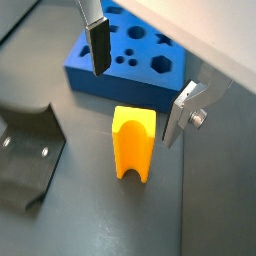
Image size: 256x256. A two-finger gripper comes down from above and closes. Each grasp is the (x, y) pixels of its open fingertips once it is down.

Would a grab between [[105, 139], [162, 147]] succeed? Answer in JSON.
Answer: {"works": true}

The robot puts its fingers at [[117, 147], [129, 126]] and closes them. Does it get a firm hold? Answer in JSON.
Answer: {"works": false, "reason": "too_narrow"}

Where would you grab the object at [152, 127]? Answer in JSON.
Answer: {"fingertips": [[111, 121], [159, 162]]}

